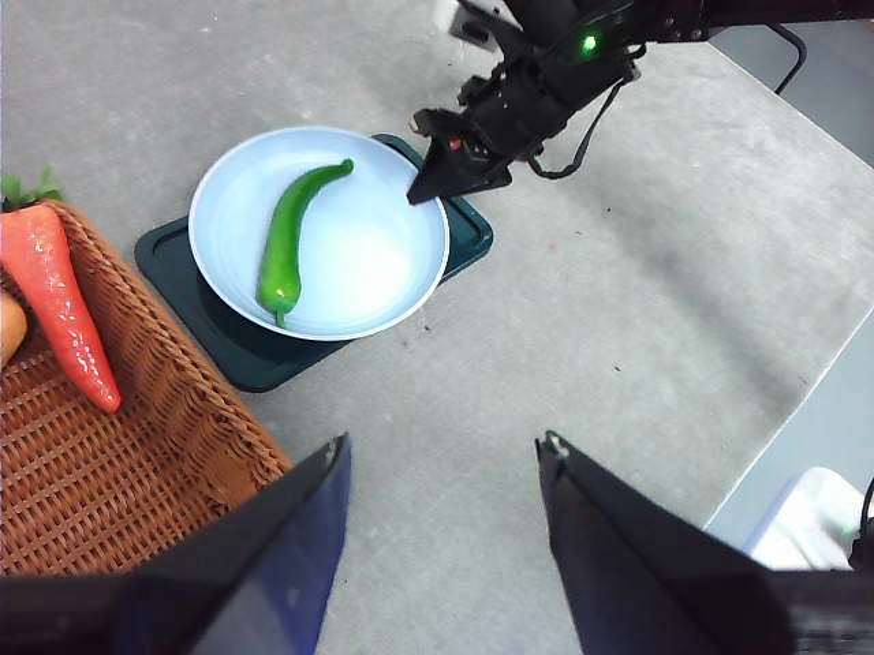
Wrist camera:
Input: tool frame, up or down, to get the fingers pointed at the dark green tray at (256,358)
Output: Down
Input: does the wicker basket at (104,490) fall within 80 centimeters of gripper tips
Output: Yep
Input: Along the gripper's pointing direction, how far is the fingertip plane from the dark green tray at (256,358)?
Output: 31.0 centimeters
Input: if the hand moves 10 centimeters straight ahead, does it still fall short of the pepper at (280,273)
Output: Yep
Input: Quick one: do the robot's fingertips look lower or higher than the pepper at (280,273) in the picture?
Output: Lower
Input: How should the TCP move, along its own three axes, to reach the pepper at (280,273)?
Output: Left: 12.4 centimeters; down: 5.1 centimeters; forward: 33.8 centimeters
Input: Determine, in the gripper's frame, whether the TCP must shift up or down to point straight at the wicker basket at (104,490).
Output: Down
